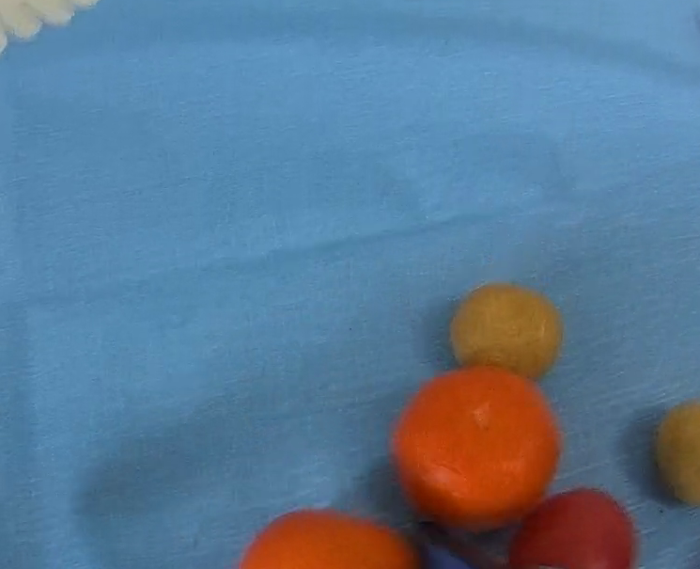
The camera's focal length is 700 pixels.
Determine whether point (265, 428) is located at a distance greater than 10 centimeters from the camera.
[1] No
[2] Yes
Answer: 2
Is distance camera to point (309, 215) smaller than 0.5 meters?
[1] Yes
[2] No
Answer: 1
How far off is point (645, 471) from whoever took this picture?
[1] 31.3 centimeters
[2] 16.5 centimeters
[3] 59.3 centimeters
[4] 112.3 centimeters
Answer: 2
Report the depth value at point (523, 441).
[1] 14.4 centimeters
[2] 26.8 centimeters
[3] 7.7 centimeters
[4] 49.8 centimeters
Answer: 1
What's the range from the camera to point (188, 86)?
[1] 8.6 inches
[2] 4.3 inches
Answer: 1
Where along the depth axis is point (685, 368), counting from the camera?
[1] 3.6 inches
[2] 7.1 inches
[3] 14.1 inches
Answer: 2
